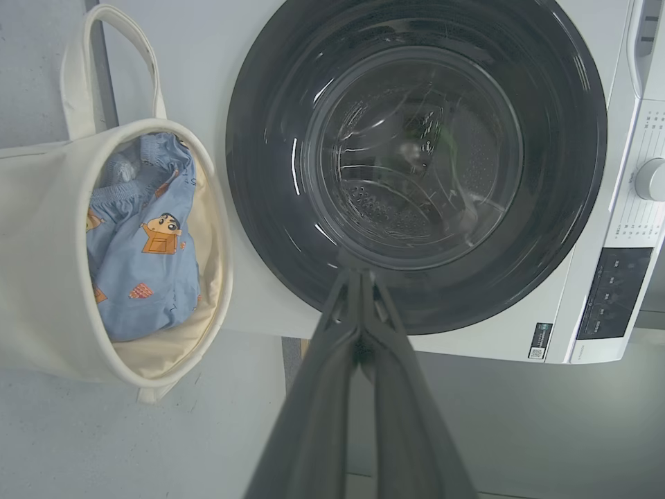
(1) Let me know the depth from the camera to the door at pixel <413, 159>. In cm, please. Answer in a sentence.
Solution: Along the camera's viewing axis, the door at pixel <413, 159> is 52.1 centimetres out.
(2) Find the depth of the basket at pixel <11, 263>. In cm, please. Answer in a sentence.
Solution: The camera sees the basket at pixel <11, 263> at a depth of 34.1 centimetres.
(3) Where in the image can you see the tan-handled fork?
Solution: I can't answer that: there isn't a tan-handled fork in the photo.
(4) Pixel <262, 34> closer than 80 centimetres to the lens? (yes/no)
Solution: Yes.
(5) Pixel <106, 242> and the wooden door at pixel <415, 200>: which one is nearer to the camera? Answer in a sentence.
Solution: This image doesn't seem to have a wooden door in it.
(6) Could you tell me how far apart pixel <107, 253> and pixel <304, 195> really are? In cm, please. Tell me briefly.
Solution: The distance from pixel <107, 253> to pixel <304, 195> is 27.3 centimetres.
